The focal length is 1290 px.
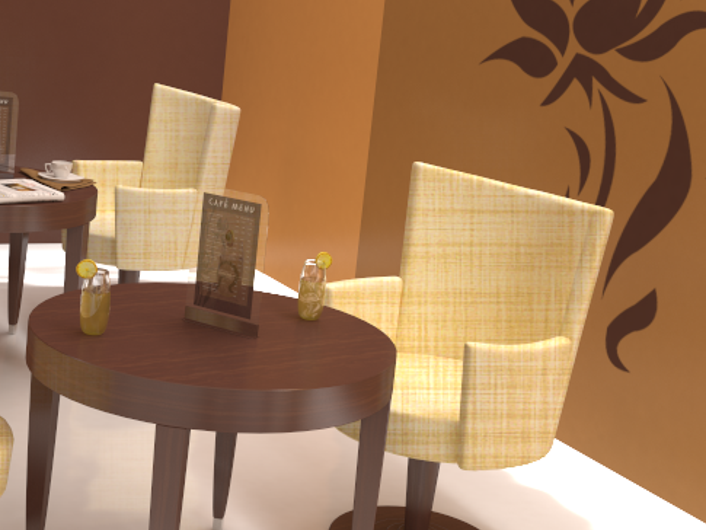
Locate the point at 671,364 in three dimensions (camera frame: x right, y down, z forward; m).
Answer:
(0.93, 0.29, 3.94)

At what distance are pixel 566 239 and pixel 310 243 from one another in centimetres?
237

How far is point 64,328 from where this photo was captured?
294cm

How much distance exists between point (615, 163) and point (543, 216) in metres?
0.53

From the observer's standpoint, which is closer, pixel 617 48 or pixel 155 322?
pixel 155 322

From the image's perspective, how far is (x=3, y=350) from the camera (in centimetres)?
493

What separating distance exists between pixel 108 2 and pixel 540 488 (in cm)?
334

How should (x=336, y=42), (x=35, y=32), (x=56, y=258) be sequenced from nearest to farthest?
1. (x=336, y=42)
2. (x=35, y=32)
3. (x=56, y=258)

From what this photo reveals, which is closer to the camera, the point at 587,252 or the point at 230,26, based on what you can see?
the point at 587,252

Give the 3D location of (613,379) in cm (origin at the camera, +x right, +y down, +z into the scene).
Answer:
(80, 35, 416)

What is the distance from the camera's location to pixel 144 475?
392 cm

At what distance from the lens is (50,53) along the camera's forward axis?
6134mm

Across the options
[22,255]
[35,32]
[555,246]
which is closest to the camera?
[555,246]

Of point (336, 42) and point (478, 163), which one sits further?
point (336, 42)

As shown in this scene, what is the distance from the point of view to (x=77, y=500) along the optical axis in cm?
368

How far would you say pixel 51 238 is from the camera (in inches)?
251

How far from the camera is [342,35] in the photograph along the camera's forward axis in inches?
219

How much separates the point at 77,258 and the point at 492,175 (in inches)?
59.6

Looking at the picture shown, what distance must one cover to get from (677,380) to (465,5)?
1.64 metres

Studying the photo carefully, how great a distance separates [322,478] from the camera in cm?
408

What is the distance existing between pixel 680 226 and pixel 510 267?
53cm

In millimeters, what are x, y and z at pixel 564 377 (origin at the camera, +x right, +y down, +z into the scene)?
(537, 286, 3425)

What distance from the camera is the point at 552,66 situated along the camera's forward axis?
172 inches
